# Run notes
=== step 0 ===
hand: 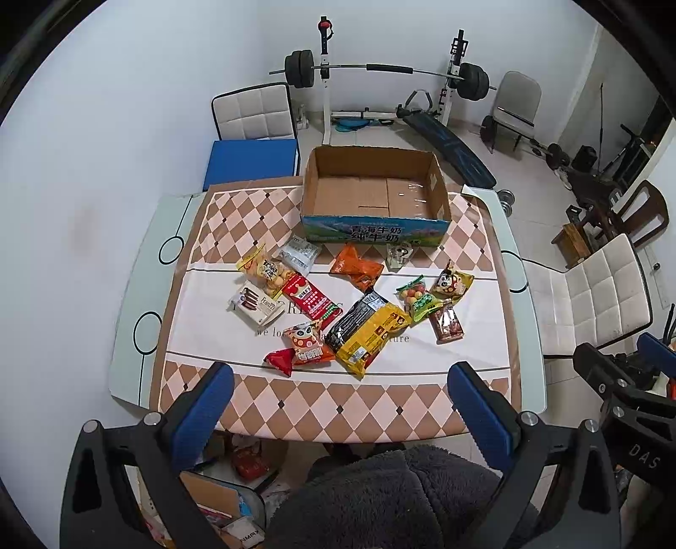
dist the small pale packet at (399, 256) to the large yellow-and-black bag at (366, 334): 217mm
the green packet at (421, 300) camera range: 544mm
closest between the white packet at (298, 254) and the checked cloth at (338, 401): the checked cloth
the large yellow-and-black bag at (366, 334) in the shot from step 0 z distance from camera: 520mm
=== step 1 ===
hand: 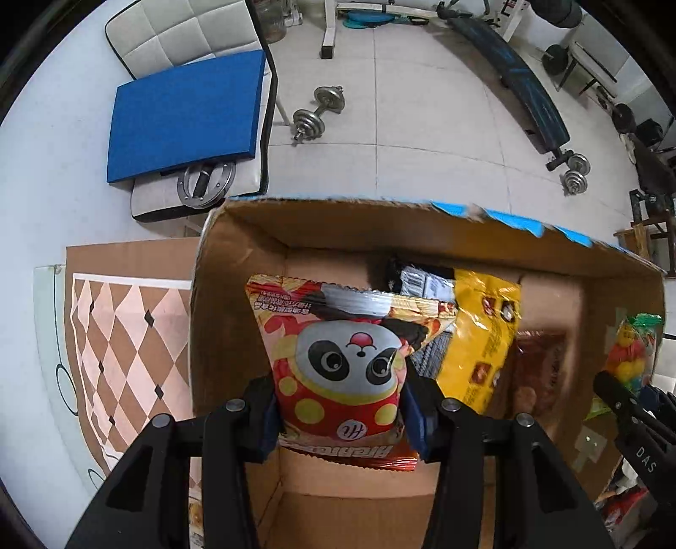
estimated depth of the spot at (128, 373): 208mm
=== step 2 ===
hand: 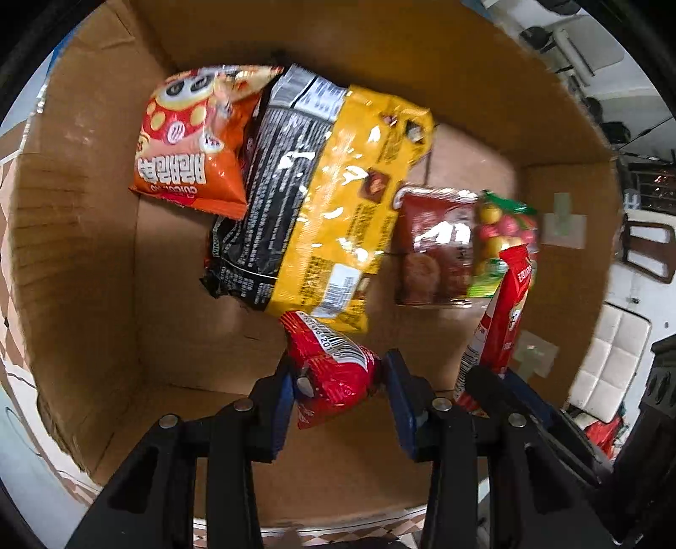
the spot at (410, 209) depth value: 161mm
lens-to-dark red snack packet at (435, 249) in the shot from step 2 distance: 165mm
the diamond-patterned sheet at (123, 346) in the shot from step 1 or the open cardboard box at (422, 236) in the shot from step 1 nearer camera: the open cardboard box
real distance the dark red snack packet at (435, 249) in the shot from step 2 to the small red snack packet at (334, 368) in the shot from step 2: 109mm
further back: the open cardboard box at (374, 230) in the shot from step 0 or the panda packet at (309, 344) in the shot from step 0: the open cardboard box
